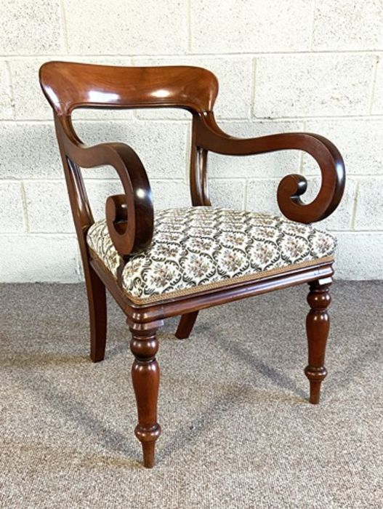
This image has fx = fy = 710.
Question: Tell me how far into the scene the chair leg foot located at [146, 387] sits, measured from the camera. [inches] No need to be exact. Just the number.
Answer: 63

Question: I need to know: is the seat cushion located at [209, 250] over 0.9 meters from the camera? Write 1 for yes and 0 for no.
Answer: 1

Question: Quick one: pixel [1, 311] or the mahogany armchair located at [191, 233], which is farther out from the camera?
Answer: pixel [1, 311]

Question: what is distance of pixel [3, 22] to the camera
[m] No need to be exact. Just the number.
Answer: 2.43

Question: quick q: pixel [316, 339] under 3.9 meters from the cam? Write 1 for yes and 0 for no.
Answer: 1

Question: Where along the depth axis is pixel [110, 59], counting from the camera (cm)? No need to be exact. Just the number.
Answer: 247

